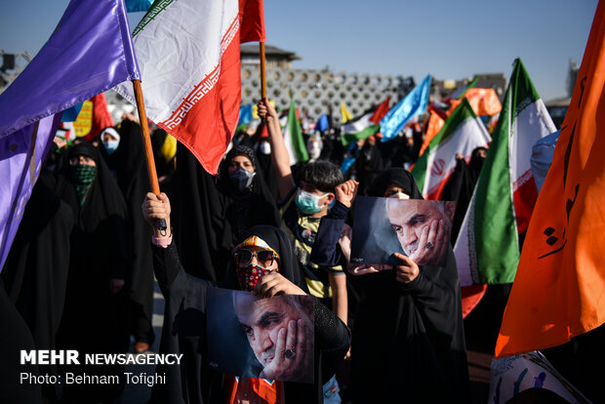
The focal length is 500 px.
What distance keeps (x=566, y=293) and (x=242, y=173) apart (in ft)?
6.37

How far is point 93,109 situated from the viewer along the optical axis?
21.7 feet

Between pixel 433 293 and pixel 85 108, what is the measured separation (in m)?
5.90

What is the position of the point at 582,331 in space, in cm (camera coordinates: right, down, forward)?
(78, 36, 139)

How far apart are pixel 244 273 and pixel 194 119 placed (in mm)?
734

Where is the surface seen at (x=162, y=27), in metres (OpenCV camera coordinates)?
(-0.62, -0.77, 2.19)

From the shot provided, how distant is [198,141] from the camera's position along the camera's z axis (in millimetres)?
2131

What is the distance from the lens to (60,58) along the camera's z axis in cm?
181

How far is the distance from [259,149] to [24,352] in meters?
4.54

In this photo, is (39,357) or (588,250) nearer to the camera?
(588,250)

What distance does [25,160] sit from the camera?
6.33 feet

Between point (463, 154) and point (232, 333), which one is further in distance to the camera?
point (463, 154)

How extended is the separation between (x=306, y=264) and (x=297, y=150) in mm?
4933

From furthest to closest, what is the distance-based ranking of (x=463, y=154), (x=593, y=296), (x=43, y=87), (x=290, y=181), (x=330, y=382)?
(x=463, y=154), (x=290, y=181), (x=330, y=382), (x=43, y=87), (x=593, y=296)

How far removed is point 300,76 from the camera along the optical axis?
2988cm

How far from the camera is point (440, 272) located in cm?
225

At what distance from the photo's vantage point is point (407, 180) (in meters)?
2.40

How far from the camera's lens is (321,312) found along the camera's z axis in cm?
163

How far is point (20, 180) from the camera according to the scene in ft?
6.28

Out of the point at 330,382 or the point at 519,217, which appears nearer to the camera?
the point at 330,382

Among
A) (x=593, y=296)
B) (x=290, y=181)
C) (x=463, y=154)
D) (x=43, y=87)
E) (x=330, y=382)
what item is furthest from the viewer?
(x=463, y=154)

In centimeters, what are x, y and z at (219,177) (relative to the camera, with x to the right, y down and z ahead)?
(-52, -15, 307)

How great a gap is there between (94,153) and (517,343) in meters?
3.13
